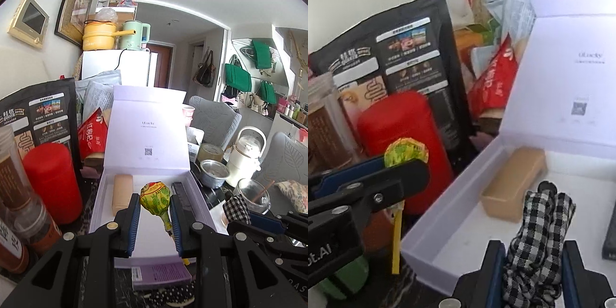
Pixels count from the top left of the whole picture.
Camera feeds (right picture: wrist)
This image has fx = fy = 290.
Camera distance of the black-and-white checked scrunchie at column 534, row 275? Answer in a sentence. I'd estimate 10.9 centimetres.
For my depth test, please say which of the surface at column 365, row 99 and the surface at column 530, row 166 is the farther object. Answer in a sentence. The surface at column 365, row 99 is the farther one.
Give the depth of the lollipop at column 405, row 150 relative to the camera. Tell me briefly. 16.7 centimetres, roughly.
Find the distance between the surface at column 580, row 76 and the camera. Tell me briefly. Around 37.0 centimetres.
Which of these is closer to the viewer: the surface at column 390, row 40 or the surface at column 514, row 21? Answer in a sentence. Pretty sure it's the surface at column 390, row 40.
